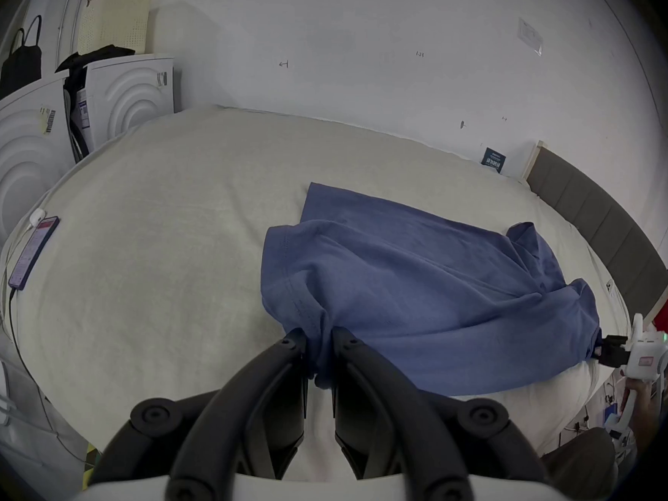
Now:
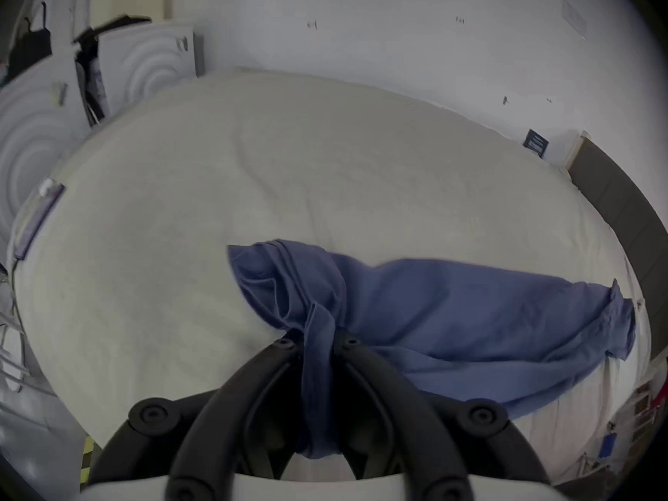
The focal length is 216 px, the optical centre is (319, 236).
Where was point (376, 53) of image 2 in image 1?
[342, 89]
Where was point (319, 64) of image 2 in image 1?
[288, 101]
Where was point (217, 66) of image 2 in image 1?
[194, 103]
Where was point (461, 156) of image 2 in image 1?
[419, 185]
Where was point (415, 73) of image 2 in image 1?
[378, 106]
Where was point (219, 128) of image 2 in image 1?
[209, 170]
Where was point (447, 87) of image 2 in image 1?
[407, 117]
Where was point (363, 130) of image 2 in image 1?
[335, 171]
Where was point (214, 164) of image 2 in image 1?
[214, 206]
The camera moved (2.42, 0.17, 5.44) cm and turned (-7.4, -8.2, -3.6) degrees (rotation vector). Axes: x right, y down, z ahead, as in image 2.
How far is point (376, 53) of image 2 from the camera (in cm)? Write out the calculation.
Same point in image 1: (342, 89)
Lens distortion: too large to triangulate
Depth ≈ 71.8 cm
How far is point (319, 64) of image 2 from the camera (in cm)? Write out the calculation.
Same point in image 1: (288, 101)
Lens distortion: too large to triangulate
Depth ≈ 81.5 cm
